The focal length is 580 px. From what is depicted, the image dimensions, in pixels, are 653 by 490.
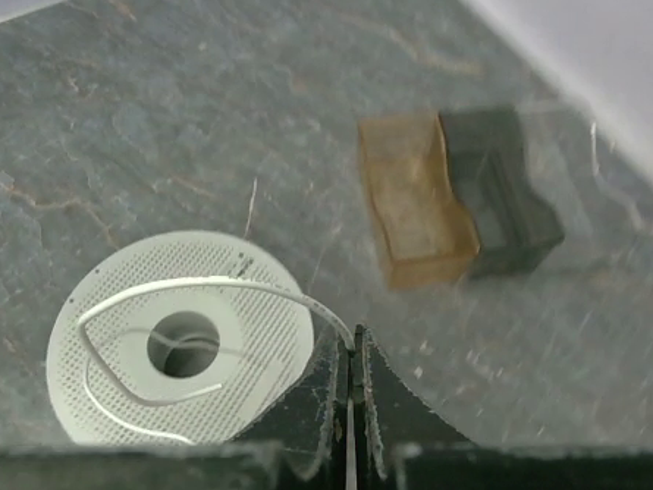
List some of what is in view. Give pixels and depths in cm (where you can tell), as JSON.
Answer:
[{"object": "cable", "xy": [209, 280]}, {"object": "dark box", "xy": [504, 191], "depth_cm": 60.2}, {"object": "spool", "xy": [112, 373], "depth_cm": 42.4}, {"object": "amber box", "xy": [413, 204], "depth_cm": 59.2}]

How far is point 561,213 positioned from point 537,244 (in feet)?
0.365

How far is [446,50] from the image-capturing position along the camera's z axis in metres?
0.705

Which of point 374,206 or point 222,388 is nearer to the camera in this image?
point 222,388

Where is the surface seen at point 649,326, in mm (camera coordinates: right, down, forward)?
(314, 79, 535)

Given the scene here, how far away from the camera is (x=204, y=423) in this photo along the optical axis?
16.30 inches

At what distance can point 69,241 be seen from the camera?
0.559 m

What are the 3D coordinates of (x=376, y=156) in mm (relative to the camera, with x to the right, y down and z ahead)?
(53, -92, 603)

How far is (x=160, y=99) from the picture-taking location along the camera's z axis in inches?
25.58

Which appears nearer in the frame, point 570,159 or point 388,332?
point 388,332

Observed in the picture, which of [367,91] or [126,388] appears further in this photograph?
[367,91]

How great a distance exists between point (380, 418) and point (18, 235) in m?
0.562

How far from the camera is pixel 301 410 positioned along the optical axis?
0.092m

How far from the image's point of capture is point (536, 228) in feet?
1.797

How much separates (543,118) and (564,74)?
0.085m

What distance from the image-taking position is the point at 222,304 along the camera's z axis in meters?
0.461

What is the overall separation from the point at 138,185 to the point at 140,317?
0.616ft

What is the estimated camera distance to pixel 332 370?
11.1 cm
